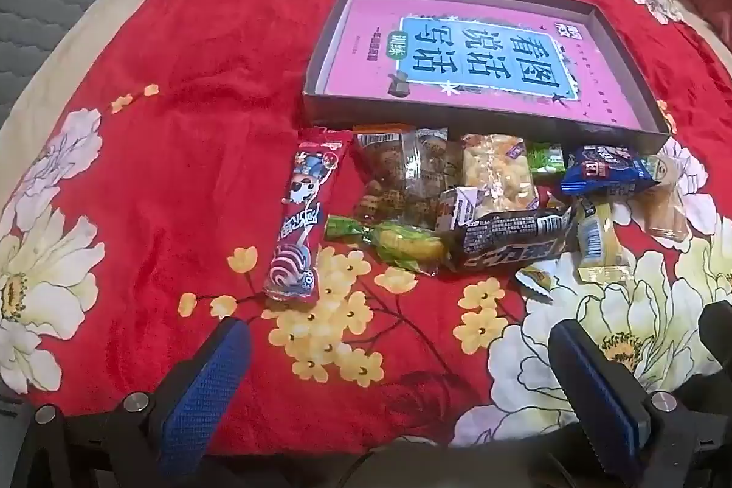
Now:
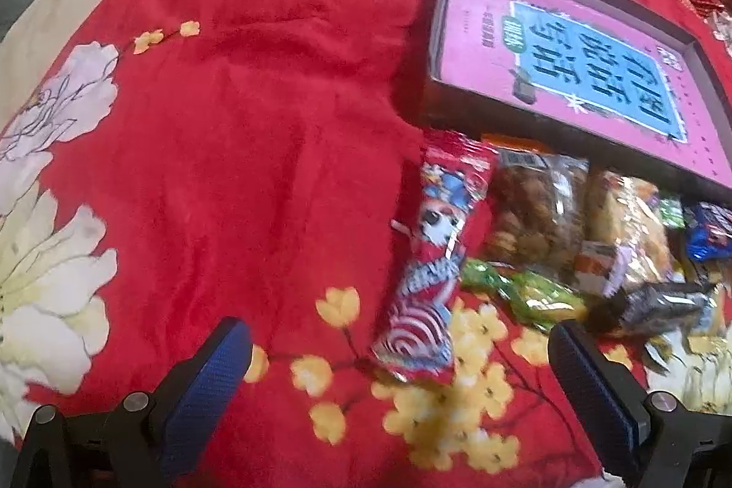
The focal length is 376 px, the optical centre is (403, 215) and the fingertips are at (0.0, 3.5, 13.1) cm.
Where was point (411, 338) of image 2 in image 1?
[283, 271]
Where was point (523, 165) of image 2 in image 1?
[380, 142]
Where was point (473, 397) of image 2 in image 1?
[337, 317]
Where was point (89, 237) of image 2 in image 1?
[86, 236]
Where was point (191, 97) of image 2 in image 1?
[153, 139]
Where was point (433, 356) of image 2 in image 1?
[299, 282]
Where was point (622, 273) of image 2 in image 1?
[466, 209]
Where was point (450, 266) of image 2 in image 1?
[307, 216]
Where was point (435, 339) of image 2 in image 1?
[298, 269]
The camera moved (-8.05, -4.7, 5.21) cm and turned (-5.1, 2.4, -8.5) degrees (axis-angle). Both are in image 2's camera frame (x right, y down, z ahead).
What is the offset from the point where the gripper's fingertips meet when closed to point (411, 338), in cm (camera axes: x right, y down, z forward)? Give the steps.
Match in image 1: (283, 271)
Lens distortion: small
Corrected for the turn = (283, 271) rotated by (5.1, -2.4, 8.5) degrees = (262, 218)
Parallax in x = 262 − 411 = -149 px
Pixels from centre = 262 − 403 = -141 px
Depth = (focal length × move right − pixels from centre × move ahead) / parallax = (376 × (-8.05) − (-141) × 5.21) / (-149) = (-3026.8 − (-734.61)) / (-149) = -2292.19 / (-149) = 15.4 cm
Right of the camera ≈ 0.3 cm
Down from the camera ≈ 5.2 cm
From the fingertips = (right, down, depth) − fingertips = (0.3, 5.2, 15.4) − (0.0, 3.5, 13.1) = (0.3, 1.7, 2.3) cm
If I closed now, would that point be between the fingertips? no
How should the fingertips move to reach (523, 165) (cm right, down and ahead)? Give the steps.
Match in image 1: (380, 142)
Lens distortion: small
Corrected for the turn = (380, 142) rotated by (5.1, -2.4, 8.5) degrees = (377, 103)
Parallax in x = 377 − 523 = -146 px
Pixels from centre = 377 − 403 = -26 px
Depth = (focal length × move right − pixels from centre × move ahead) / parallax = (376 × (-8.05) − (-26) × 5.21) / (-146) = (-3026.8 − (-135.46)) / (-146) = -2891.34 / (-146) = 19.8 cm
Right of the camera ≈ 6.7 cm
Down from the camera ≈ -2.8 cm
From the fingertips = (right, down, depth) − fingertips = (6.7, -2.8, 19.8) − (0.0, 3.5, 13.1) = (6.7, -6.3, 6.7) cm
If I closed now, would that point be between the fingertips? no
